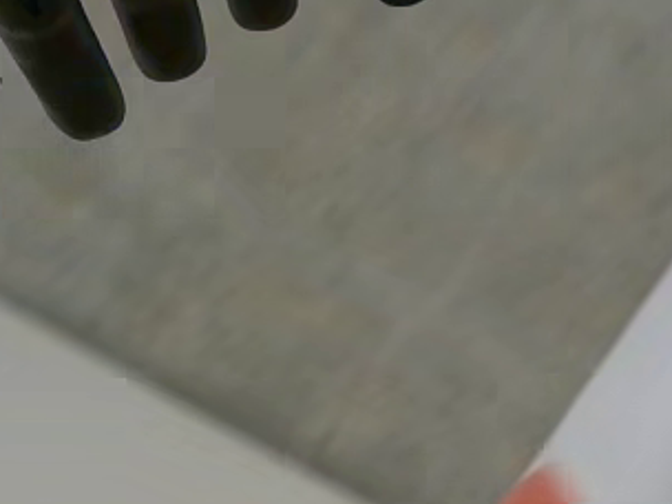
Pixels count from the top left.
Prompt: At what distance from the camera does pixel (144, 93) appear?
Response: Depth: 58.1 cm.

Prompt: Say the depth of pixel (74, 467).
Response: About 54.1 cm from the camera.

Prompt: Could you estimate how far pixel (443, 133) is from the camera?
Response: About 56.8 cm from the camera.

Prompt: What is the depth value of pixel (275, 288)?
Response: Roughly 59.9 cm.

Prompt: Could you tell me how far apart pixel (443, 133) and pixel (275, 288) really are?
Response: ~15.3 cm

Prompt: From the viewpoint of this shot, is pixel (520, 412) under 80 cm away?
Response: Yes.

